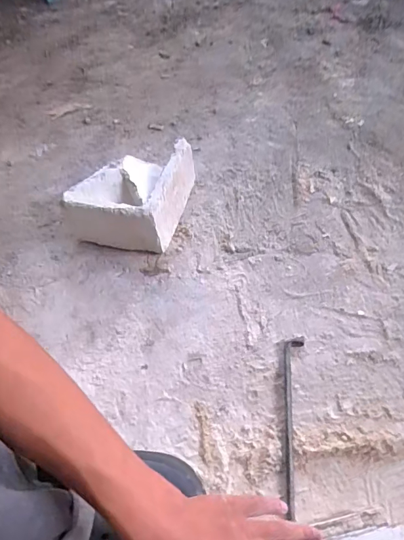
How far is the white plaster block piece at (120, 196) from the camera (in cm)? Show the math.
Opposite edges: (62, 195), (189, 195)
Physical size ≈ 22.8 cm
Size in the image = 189 − 62 = 127 px
Focal length ≈ 410 px
Depth = focal length × physical size ÷ size in the image = 410 × 22.8 ÷ 127 = 73.6 cm
